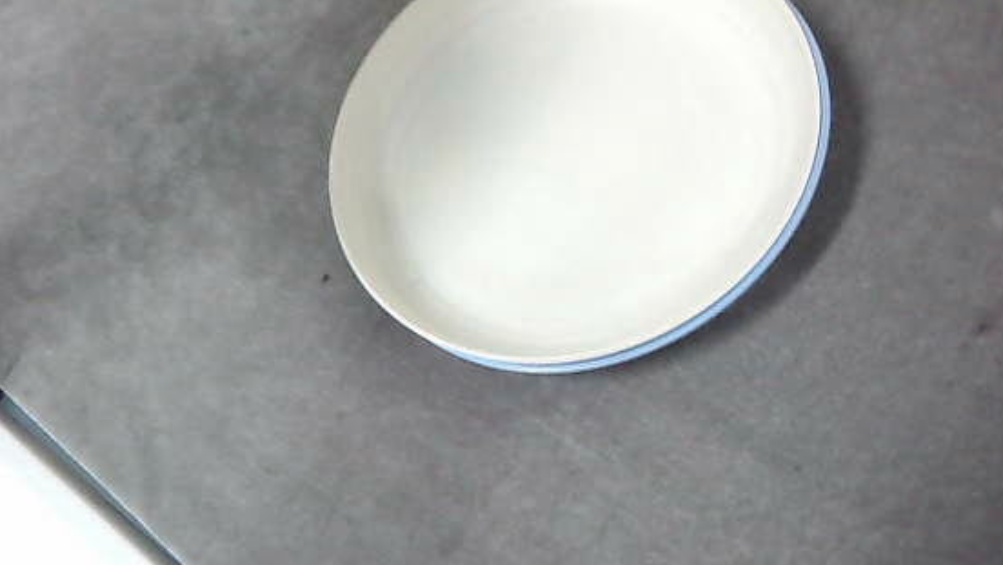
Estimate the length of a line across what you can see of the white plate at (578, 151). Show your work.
Physical size: about 20.7 cm
Edge pixels: (329, 171), (822, 171)
Size in pixels = 822 - 329 = 493 px
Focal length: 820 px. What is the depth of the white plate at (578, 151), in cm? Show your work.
Distance from the camera = focal length * physical size / size in pixels = 820 * 20.7 / 493 = 34.4 cm
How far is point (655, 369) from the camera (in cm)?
32.8
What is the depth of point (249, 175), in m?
0.45
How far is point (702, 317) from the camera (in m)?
0.30
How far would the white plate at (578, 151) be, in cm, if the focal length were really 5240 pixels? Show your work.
Distance from the camera = focal length * physical size / size in pixels = 5240 * 20.7 / 493 = 220.0 cm
